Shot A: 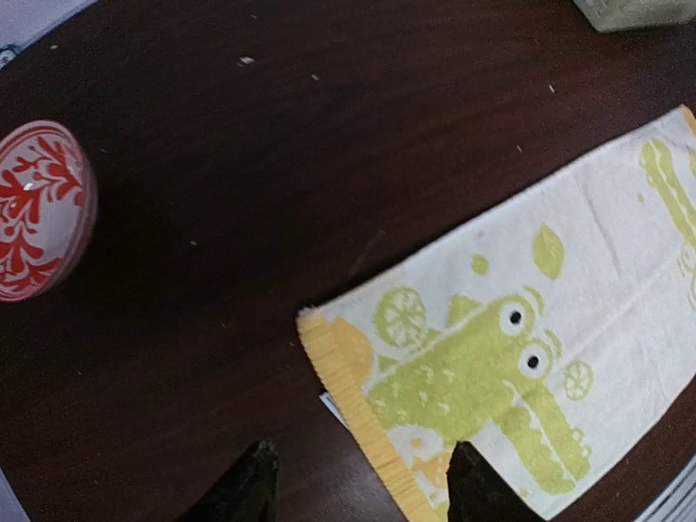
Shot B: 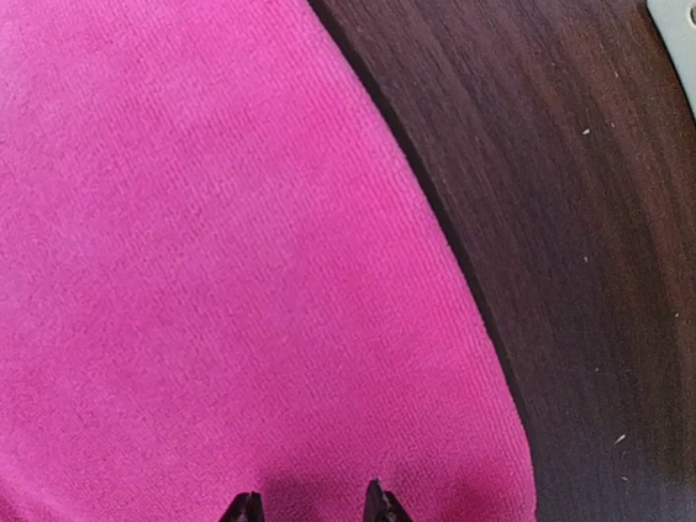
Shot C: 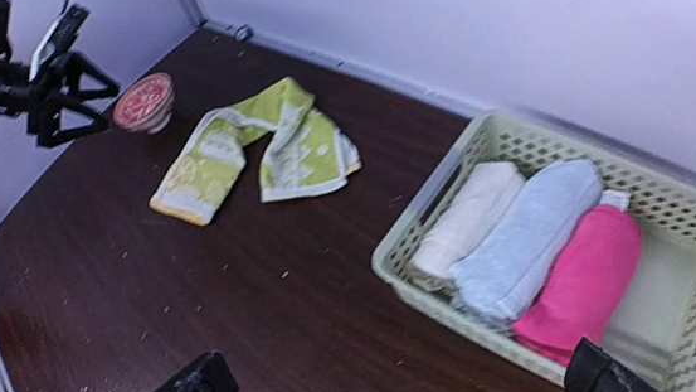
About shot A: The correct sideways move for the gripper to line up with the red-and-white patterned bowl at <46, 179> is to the left.
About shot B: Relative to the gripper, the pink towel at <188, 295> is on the left.
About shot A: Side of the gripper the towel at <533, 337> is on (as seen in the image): right
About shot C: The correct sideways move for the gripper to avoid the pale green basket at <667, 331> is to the left.
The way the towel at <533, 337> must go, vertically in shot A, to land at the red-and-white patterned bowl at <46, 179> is up.
